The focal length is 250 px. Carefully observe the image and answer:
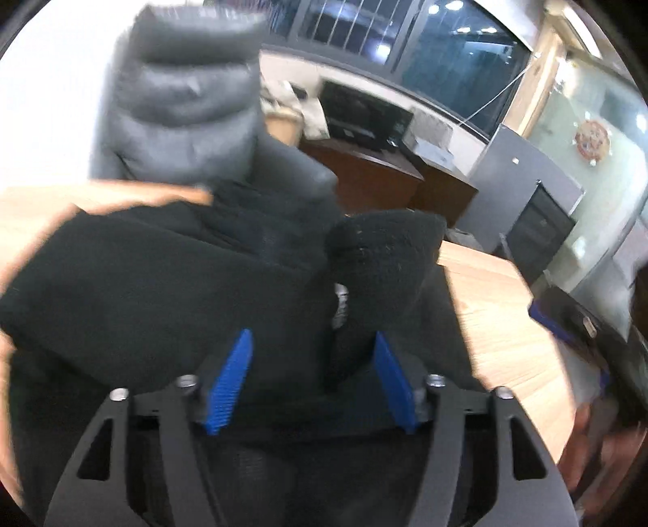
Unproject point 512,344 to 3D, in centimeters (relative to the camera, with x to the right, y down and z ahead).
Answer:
(38.8, 14.6, 35.7)

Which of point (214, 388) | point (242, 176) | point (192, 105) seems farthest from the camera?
point (242, 176)

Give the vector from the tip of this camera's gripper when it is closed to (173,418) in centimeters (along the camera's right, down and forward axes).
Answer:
(-3.7, 0.5, -8.1)

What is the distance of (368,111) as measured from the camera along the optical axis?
3.432 feet

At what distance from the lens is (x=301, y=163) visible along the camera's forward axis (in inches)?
30.07

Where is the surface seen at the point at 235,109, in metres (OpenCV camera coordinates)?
(-0.288, -0.591, 0.757)

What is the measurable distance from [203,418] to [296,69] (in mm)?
1577

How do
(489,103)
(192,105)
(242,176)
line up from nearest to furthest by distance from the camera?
(192,105) → (242,176) → (489,103)

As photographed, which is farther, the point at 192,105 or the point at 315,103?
the point at 315,103

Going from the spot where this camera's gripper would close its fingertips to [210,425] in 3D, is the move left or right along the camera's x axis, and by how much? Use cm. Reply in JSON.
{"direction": "left", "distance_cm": 2.8}

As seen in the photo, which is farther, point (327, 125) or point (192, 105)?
point (327, 125)

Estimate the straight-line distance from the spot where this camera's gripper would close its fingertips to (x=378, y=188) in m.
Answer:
1.252

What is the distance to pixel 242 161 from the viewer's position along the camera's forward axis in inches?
33.92

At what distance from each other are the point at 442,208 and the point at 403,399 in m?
1.656

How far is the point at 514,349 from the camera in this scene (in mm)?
349

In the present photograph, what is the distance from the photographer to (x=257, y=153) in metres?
0.856

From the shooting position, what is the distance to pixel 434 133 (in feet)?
4.471

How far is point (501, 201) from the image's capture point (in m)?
1.333

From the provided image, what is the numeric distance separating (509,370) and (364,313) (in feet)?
1.338

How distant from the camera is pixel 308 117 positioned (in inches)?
40.01

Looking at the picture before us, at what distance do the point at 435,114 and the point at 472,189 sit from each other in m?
0.569

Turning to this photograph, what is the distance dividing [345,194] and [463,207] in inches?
34.49

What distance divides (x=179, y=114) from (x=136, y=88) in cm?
20.0

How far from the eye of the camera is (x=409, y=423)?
0.199 ft

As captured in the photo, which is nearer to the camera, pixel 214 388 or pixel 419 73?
pixel 214 388

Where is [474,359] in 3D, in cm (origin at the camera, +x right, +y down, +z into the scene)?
(24.5, 13.8, 30.7)

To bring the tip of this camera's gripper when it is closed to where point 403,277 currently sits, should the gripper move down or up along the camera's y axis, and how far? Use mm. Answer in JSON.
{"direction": "up", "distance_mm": 31}
